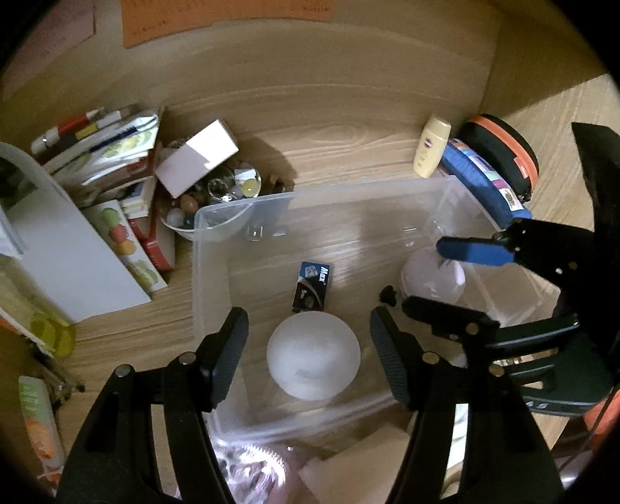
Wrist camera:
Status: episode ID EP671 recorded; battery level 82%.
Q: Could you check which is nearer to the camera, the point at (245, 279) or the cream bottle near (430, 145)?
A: the point at (245, 279)
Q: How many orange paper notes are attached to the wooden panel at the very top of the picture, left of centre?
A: There is one orange paper note there.
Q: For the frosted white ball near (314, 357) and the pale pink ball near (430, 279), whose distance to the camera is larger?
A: the pale pink ball
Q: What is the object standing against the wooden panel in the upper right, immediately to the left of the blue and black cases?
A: It is a small cream-coloured bottle.
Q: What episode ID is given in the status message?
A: EP671
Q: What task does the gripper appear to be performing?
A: The gripper appears to be handling rounded white objects in a clear plastic container, either picking them up or placing them.
